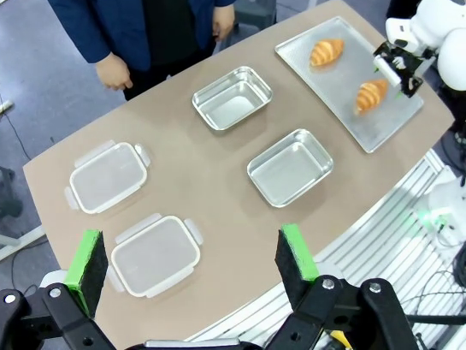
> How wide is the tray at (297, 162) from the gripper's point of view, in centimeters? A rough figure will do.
18 cm
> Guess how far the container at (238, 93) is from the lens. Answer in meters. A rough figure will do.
0.82 m
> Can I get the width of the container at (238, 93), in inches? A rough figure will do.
5 in
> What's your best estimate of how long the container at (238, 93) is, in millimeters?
182 mm
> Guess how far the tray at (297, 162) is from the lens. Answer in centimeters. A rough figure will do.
73 cm
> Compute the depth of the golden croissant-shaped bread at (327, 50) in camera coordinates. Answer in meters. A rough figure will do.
0.80 m
